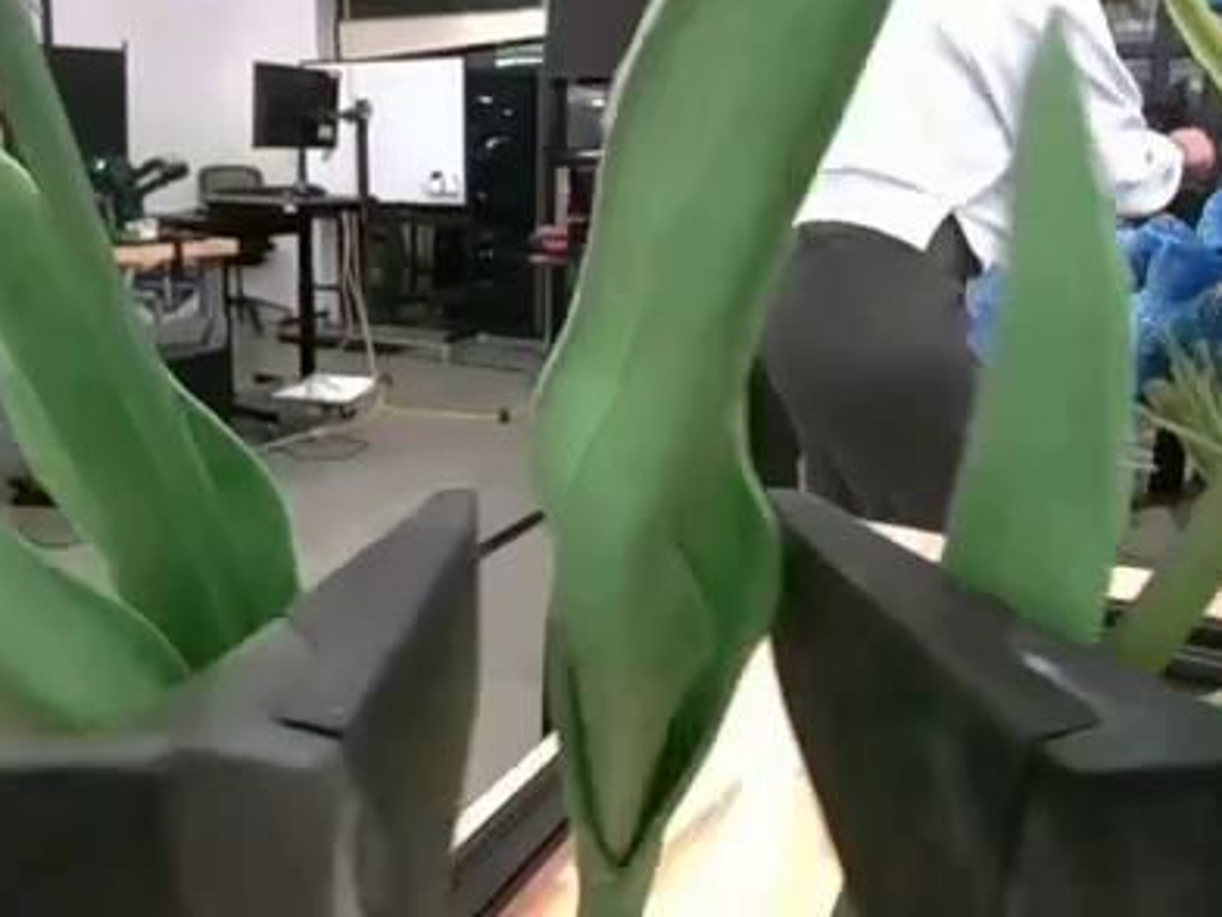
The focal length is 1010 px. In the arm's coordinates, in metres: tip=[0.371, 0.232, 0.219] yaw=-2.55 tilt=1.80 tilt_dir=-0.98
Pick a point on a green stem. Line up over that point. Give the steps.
Green stem: pixel (14, 48)
Going straight down, the gripper lands at: (616, 701)
Offset right in the image ≈ -0.050 m
Offset up in the image ≈ -0.028 m, after correcting for the viewing angle (in raw pixels, the point is above the landing spot)
Image right, in the arm's axes = (cos(yaw), sin(yaw)) = (cos(-2.55), sin(-2.55)) = (-0.830, -0.558)
Image up, in the arm's axes = (-sin(yaw), cos(yaw)) = (0.558, -0.830)
Move = offset right × image right + offset up × image up = -0.050 × (-0.830, -0.558) + (-0.028) × (0.558, -0.830) = (0.026, 0.051) m
Goal = tip + move = (0.371, 0.232) + (0.026, 0.051) = (0.397, 0.283) m
Distance to move = √(0.026² + 0.051²) = 0.057 m
Lined up before moving (within 0.02 m)? 0.057 ≥ 0.02, so no
